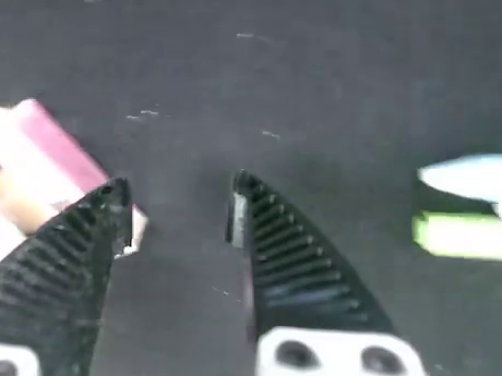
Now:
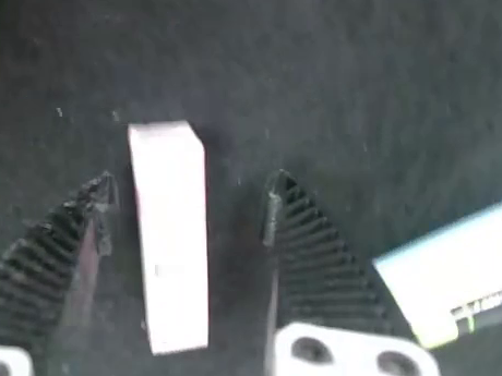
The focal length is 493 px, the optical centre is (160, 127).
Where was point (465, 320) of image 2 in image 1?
out of view
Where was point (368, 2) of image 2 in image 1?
out of view
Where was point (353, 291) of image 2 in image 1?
on the gripper
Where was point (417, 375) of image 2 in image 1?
on the gripper
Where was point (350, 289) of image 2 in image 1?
on the gripper
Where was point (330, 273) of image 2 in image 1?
on the gripper
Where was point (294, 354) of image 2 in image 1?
on the gripper
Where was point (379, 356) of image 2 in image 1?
on the gripper
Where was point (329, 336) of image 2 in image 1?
on the gripper
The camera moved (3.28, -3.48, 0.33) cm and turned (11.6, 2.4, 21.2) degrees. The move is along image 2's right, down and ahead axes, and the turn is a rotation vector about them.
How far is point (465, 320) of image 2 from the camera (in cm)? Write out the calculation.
Match in image 1: out of view, so can't triangulate
Estimated depth ≈ 14.6 cm
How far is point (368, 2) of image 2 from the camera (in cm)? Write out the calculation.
Match in image 1: out of view, so can't triangulate
Estimated depth ≈ 12.3 cm
